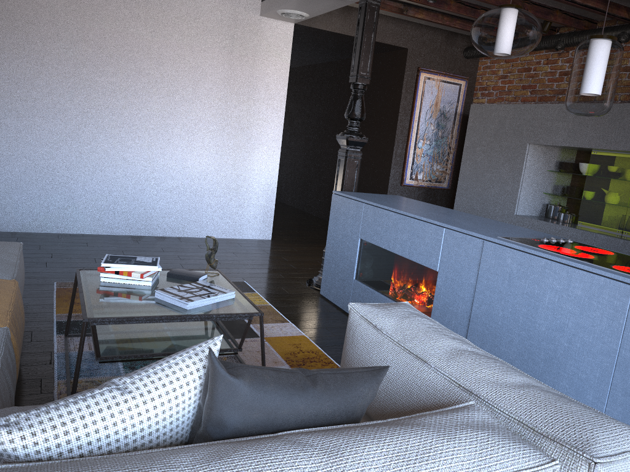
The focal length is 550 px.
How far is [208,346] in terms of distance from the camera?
1.17m

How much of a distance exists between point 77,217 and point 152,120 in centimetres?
123

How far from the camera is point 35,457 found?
91cm

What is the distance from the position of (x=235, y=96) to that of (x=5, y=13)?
2.19 metres

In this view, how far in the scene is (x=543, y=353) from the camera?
7.78ft

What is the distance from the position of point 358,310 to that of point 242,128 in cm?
438

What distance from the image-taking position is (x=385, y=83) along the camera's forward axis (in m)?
7.04

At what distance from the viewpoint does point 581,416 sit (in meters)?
1.23

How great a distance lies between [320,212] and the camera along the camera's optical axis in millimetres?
8630

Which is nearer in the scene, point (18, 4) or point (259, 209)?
point (18, 4)

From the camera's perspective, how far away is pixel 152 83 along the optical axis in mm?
5463

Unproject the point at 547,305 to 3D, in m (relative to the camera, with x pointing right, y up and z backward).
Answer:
(1.00, -0.29, -2.36)

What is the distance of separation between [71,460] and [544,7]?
18.5ft

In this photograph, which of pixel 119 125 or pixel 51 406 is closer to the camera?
pixel 51 406

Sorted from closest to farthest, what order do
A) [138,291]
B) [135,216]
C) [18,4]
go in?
1. [138,291]
2. [18,4]
3. [135,216]

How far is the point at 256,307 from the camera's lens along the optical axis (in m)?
2.54

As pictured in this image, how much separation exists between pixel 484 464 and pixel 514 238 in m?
1.85

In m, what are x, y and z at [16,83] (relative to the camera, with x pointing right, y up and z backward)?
(-2.72, 1.42, -4.97)

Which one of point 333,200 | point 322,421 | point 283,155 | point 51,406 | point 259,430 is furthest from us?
point 283,155

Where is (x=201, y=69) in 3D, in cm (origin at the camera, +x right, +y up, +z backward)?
(-117, 176, -563)

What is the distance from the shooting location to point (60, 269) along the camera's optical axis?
4.19 m

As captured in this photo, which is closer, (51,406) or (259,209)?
(51,406)

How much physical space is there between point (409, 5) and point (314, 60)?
3.01m
